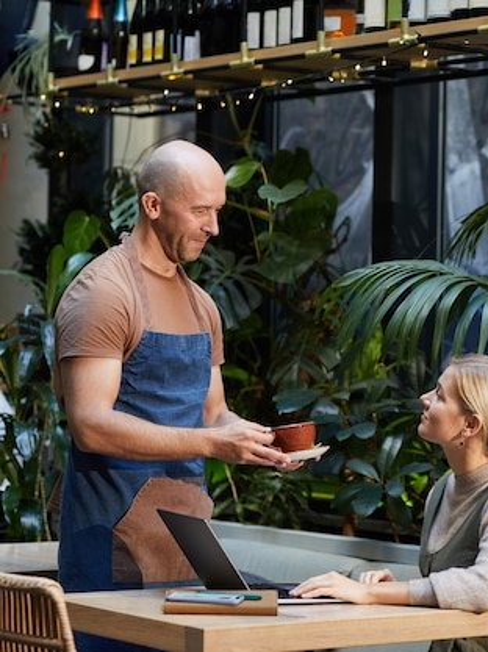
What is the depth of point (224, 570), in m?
4.412
